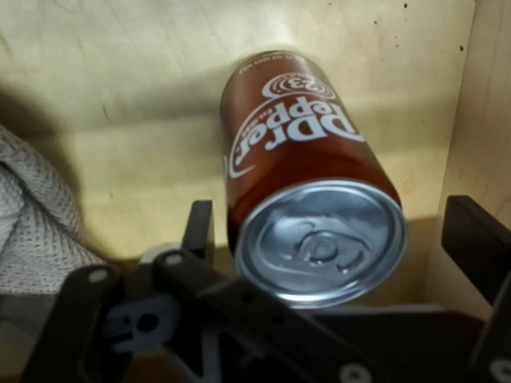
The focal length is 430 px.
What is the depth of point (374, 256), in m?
0.14
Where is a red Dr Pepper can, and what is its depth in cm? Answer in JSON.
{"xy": [316, 223], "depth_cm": 13.1}
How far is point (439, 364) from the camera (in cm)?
8.1
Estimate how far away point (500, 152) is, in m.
0.20
